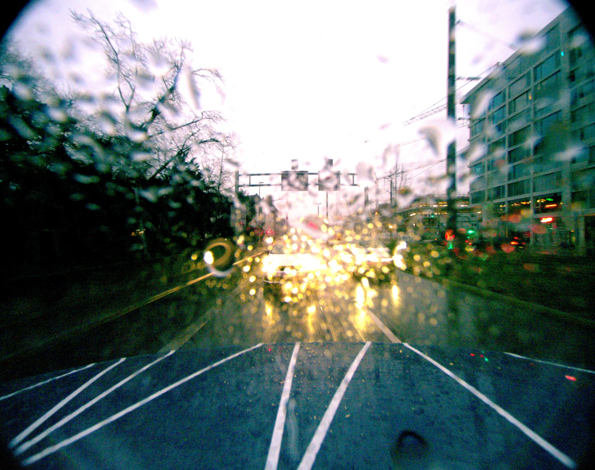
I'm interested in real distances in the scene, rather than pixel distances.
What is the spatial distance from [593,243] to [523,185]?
1320cm

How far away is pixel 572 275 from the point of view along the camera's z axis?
7.17 metres

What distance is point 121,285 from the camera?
5448mm

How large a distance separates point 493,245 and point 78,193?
28471 mm

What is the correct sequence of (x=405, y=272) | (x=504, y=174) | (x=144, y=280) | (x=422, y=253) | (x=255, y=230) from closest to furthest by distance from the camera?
(x=144, y=280), (x=405, y=272), (x=422, y=253), (x=255, y=230), (x=504, y=174)

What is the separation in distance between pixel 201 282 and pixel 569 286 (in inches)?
449

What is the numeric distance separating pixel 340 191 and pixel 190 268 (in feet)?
44.1

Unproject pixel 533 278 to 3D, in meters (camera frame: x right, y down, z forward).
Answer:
(7.84, 1.36, 6.97)

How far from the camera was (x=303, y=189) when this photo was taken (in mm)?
18415

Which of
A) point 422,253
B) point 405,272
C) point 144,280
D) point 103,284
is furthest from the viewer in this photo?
point 422,253

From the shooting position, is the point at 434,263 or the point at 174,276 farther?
the point at 434,263

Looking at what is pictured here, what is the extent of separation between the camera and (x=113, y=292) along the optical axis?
5182mm

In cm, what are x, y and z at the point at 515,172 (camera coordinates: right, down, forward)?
(4003, -1196, 3867)

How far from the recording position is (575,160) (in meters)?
29.0

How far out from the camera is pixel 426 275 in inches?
303

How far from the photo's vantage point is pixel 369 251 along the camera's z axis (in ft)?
28.0

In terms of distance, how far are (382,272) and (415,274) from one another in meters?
1.27

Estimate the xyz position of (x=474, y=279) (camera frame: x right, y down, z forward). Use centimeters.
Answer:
(583, 139, 694)

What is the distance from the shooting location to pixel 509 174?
130 feet

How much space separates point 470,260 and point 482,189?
46249 mm

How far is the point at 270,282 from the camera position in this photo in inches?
235

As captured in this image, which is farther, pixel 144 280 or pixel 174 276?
pixel 174 276

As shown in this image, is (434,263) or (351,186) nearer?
(434,263)
